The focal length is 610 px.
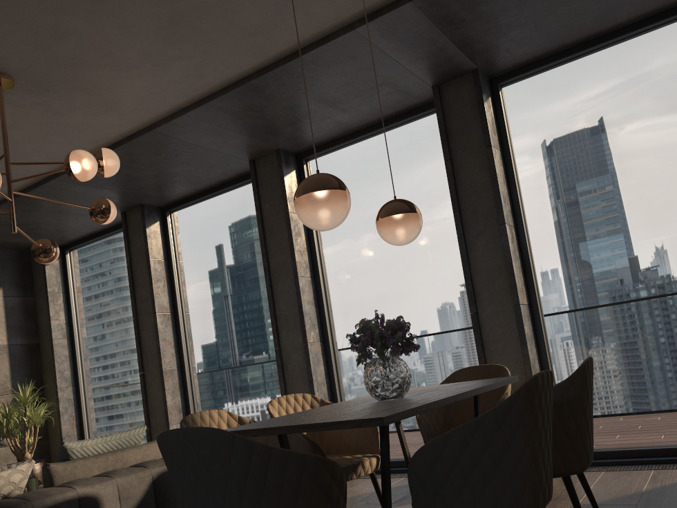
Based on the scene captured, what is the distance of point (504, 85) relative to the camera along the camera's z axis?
4911mm

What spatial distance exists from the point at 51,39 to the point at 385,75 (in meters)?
2.23

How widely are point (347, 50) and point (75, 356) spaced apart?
18.0ft

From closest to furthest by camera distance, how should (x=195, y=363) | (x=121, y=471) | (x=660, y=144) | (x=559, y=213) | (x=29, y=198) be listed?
(x=121, y=471)
(x=660, y=144)
(x=559, y=213)
(x=29, y=198)
(x=195, y=363)

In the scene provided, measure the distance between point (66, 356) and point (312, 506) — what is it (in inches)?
263

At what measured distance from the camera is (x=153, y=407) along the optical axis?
6.44m

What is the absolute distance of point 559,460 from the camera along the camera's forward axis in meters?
2.36

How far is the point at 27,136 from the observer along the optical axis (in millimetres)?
4803

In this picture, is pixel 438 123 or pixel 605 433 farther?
pixel 438 123

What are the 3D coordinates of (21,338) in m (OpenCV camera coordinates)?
(-3.92, 1.04, 7.47)

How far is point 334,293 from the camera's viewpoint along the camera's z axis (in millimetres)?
5613

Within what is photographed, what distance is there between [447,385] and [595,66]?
109 inches

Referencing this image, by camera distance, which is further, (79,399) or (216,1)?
(79,399)

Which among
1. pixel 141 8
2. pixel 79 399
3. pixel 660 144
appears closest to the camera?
pixel 141 8

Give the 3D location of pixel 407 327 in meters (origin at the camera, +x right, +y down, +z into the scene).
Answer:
(0.31, 0.33, 2.73)

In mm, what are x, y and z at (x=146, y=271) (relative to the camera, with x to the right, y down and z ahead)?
(-2084, 190, 6630)

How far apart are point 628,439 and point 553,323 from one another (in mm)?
954

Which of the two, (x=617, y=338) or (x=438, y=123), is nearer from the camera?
(x=617, y=338)

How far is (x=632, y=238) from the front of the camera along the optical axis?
170 inches

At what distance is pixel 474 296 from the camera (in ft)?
15.1

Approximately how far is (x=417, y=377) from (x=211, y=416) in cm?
258

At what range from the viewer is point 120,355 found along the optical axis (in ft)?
23.6

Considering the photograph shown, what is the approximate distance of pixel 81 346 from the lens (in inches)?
299
